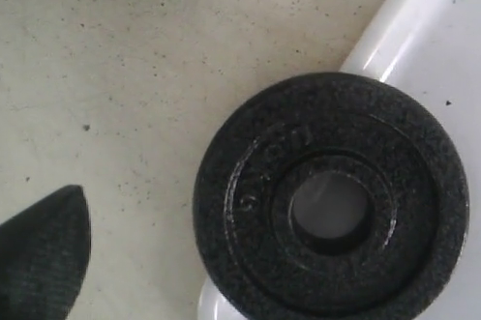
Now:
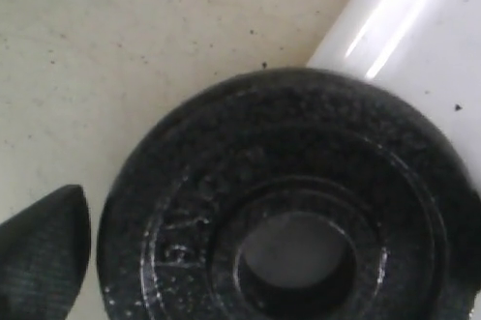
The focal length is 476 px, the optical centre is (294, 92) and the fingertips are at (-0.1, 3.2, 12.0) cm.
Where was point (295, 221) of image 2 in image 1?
[332, 180]
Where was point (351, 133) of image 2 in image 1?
[370, 115]
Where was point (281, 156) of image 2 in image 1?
[321, 132]
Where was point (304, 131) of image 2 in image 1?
[337, 115]
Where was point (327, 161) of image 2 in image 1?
[353, 137]
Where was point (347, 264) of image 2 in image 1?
[369, 213]
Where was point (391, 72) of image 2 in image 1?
[398, 76]
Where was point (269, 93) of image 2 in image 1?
[314, 85]
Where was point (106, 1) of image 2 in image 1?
[195, 31]
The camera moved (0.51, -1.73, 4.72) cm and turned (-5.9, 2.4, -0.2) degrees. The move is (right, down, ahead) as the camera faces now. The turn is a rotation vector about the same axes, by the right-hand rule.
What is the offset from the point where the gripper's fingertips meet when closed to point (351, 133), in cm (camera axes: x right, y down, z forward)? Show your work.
Match in image 1: (370, 115)
Lens distortion: small
With the camera's turn undone = (370, 115) rotated by (5.9, -2.4, 0.2) degrees = (350, 66)
Parallax in y = 66 − 133 = -67 px
Pixels from centre = 66 − 92 = -26 px
Depth = (focal length × move down − pixels from centre × move ahead) ÷ parallax = (476 × (-1.73) − (-26) × 4.72) ÷ (-67) = (-823.48 − (-122.72)) ÷ (-67) = -700.76 ÷ (-67) = 10.5 cm
Right of the camera = (x − centre x) × depth ÷ focal length = (351 − 294) × 10.5 ÷ 476 = 1.3 cm
Down from the camera = (y − centre y) × depth ÷ focal length = (133 − 92) × 10.5 ÷ 476 = 0.9 cm
From the fingertips = (right, down, depth) − fingertips = (1.3, 0.9, 10.5) − (-0.1, 3.2, 12.0) = (1.4, -2.3, -1.5) cm
Would closing now pinch that exact spot? no
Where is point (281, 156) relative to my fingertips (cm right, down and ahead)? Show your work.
Match in image 1: (321, 132)
Lens distortion: small
With the camera's turn undone = (321, 132) rotated by (5.9, -2.4, 0.2) degrees = (301, 83)
Parallax in y = 83 − 156 = -73 px
Pixels from centre = 83 − 92 = -9 px
Depth = (focal length × move down − pixels from centre × move ahead) ÷ parallax = (476 × (-1.73) − (-9) × 4.72) ÷ (-73) = (-823.48 − (-42.48)) ÷ (-73) = -781 ÷ (-73) = 10.7 cm
Right of the camera = (x − centre x) × depth ÷ focal length = (281 − 294) × 10.7 ÷ 476 = -0.3 cm
Down from the camera = (y − centre y) × depth ÷ focal length = (156 − 92) × 10.7 ÷ 476 = 1.4 cm
From the fingertips = (right, down, depth) − fingertips = (-0.3, 1.4, 10.7) − (-0.1, 3.2, 12.0) = (-0.2, -1.8, -1.3) cm
Would closing now pinch that exact spot? no
